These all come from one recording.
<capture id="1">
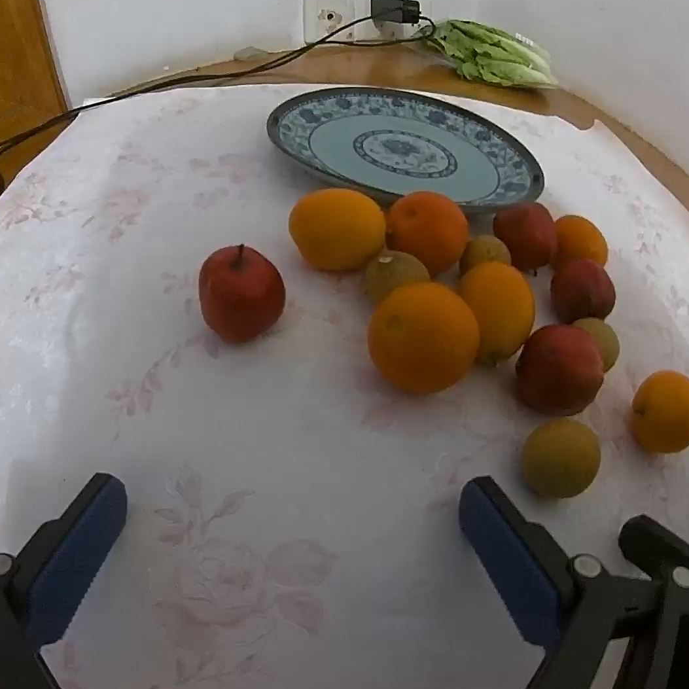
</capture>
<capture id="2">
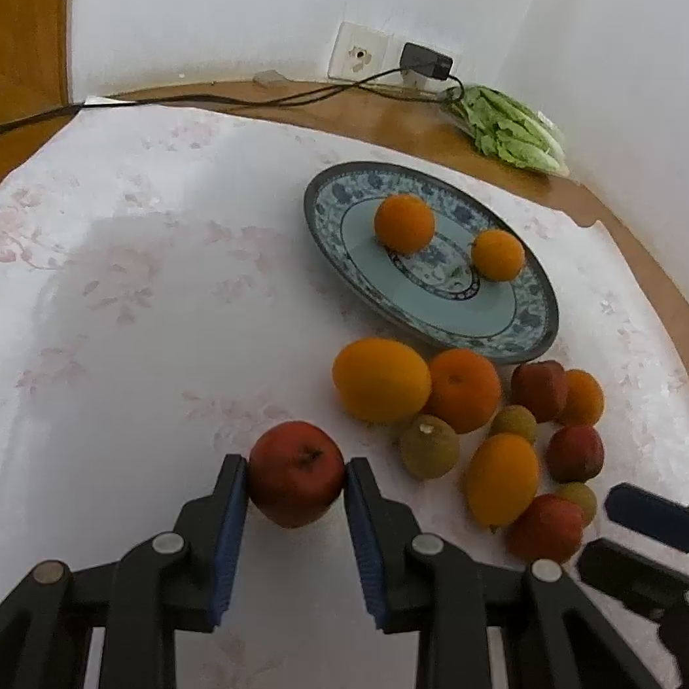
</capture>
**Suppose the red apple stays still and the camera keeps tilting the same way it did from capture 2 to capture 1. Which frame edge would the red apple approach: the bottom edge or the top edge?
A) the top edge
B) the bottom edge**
A)

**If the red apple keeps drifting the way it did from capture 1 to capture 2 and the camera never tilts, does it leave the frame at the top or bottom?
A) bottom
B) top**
A)

